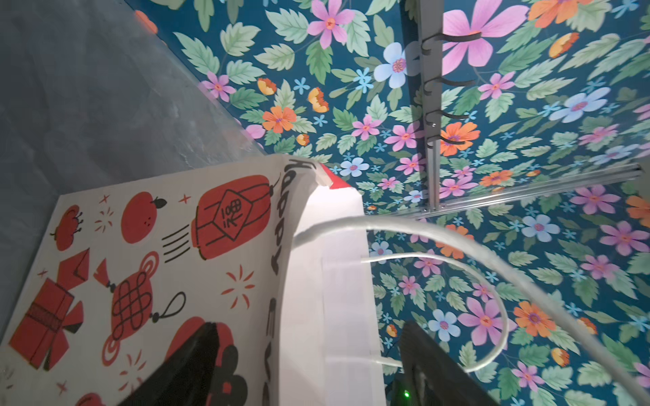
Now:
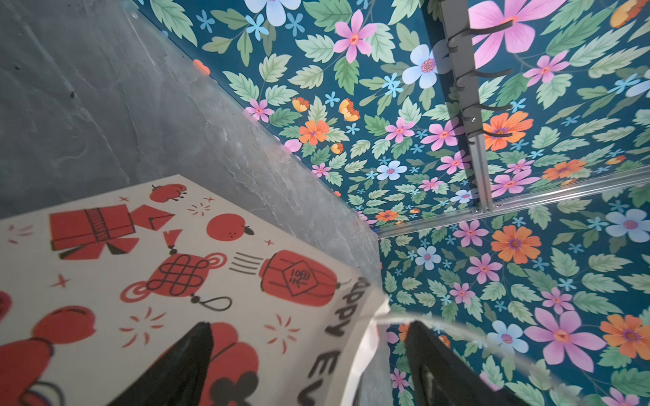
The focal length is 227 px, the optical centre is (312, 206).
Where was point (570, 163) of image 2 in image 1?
[501, 172]
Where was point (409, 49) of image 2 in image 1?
[383, 45]
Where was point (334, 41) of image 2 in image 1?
[309, 21]
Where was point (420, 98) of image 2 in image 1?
[388, 97]
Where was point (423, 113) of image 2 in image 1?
[389, 113]
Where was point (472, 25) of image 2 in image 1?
[445, 31]
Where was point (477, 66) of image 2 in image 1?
[444, 73]
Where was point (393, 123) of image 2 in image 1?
[360, 119]
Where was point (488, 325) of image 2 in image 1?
[429, 314]
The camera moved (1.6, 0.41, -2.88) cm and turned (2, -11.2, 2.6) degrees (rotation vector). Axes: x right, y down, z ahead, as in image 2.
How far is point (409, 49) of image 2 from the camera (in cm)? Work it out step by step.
In image 1: (383, 45)
Lens distortion: small, but non-square pixels can throw off triangulation
Depth by eye ≈ 40.8 cm
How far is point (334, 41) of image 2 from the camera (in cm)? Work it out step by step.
In image 1: (309, 21)
Lens distortion: small, but non-square pixels can throw off triangulation
Depth by eye ≈ 40.4 cm
